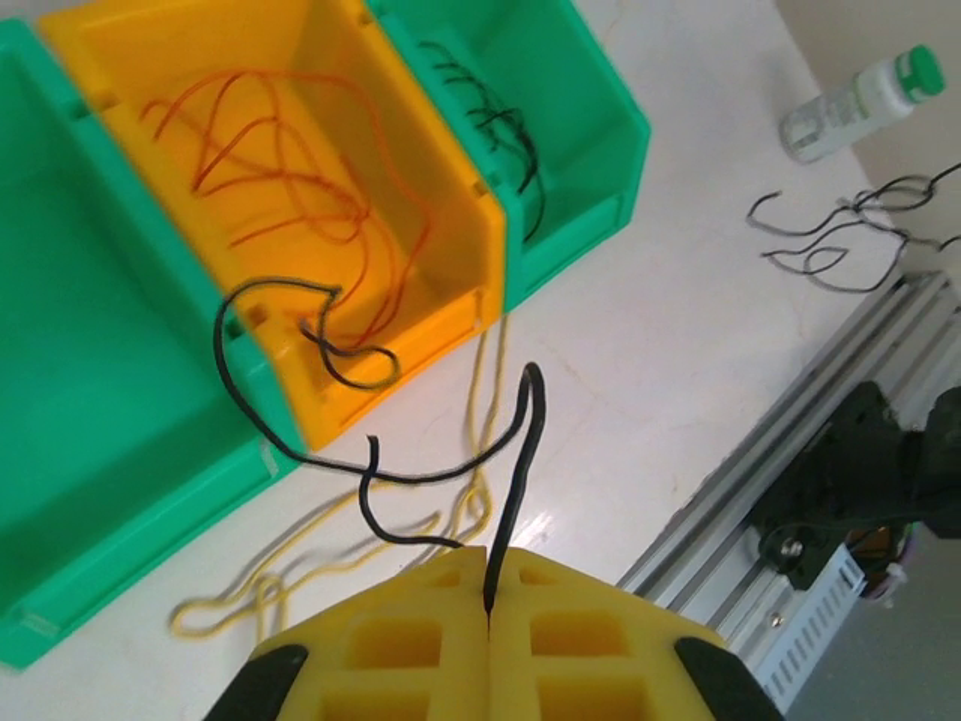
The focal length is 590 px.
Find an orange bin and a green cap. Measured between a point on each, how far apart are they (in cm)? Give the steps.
Orange bin: pixel (286, 135), depth ≈ 30.7 cm
Green cap: pixel (919, 68), depth ≈ 43.5 cm
Difference across the image ≈ 43.9 cm
Depth difference = 43.5 − 30.7 = 12.8 cm
Total distance = √(difference across the image² + depth difference²) = √(43.9² + 12.8²) = 45.7 cm
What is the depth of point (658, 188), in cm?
43.4
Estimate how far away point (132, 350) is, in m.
0.256
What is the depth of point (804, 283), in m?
0.496
